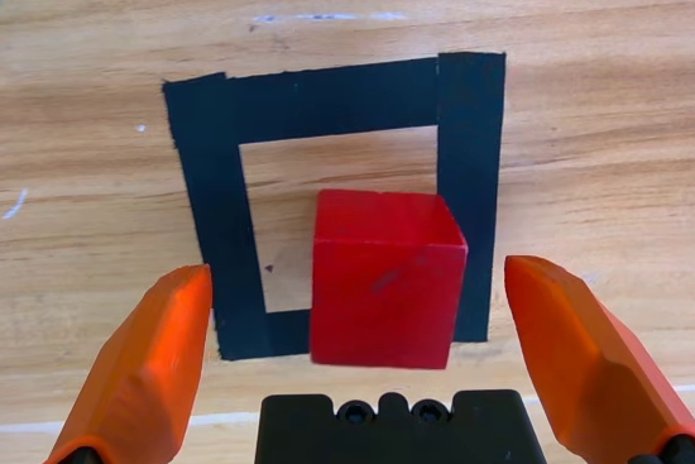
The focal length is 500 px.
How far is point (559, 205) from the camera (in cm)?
16.5
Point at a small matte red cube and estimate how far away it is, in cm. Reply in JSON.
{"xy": [389, 250], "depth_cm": 12.7}
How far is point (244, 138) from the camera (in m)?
0.16
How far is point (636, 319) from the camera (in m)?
0.18
